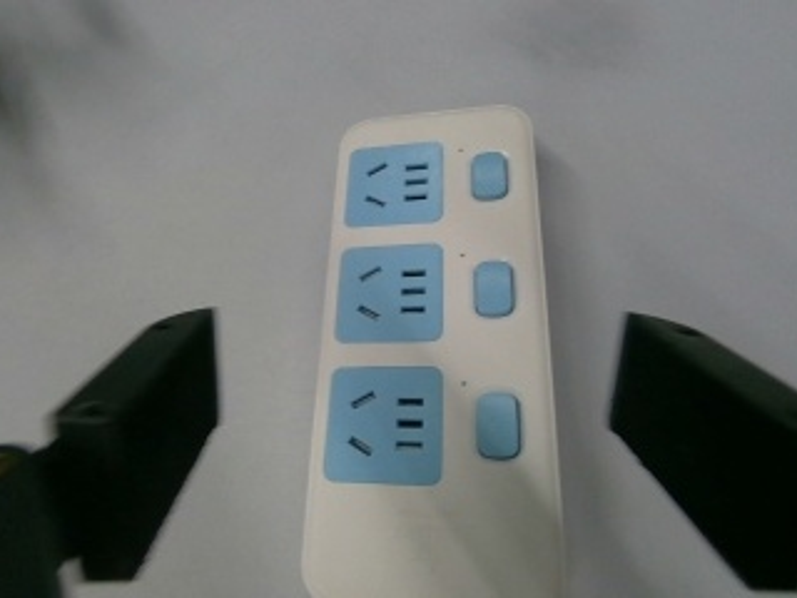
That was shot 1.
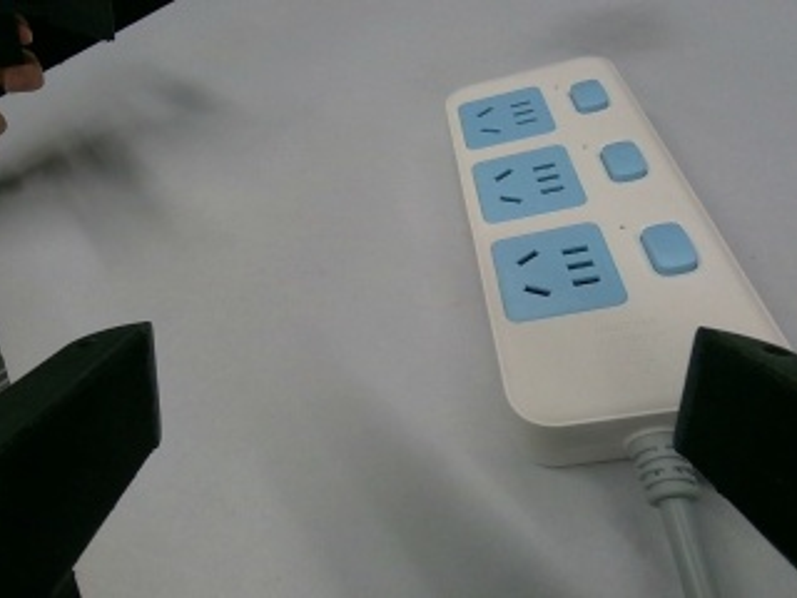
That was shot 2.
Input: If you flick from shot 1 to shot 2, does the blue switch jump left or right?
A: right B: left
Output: A
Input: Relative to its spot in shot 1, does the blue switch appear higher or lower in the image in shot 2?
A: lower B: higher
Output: B
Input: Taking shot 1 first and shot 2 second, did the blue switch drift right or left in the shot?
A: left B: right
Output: B
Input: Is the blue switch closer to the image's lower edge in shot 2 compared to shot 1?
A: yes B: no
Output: B
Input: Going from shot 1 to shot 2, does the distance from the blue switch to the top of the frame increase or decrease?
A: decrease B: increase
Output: A
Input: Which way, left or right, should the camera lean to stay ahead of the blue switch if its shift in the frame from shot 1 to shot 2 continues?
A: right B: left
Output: A
